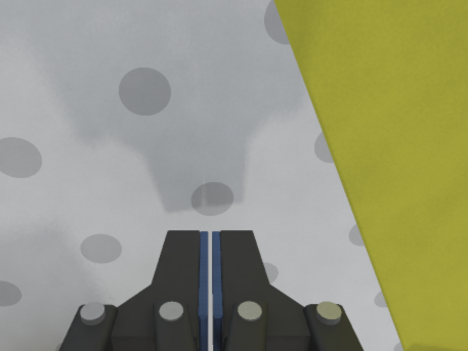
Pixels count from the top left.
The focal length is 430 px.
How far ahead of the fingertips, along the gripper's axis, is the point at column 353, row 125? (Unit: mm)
19
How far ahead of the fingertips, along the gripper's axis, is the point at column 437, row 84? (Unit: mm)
20
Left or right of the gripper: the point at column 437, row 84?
right
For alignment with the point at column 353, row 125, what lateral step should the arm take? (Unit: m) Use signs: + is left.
-0.038
